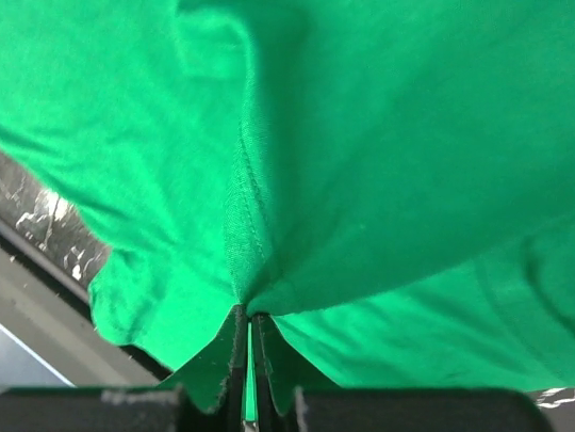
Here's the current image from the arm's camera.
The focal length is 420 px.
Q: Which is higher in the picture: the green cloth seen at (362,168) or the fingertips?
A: In the picture, the green cloth seen at (362,168) appears higher than the fingertips.
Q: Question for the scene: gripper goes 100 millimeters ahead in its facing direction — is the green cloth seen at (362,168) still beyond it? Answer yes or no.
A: no
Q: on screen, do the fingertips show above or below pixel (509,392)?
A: The fingertips appear above pixel (509,392) in the photo.
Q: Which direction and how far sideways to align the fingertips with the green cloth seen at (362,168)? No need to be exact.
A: Should be 0.05 meters right.
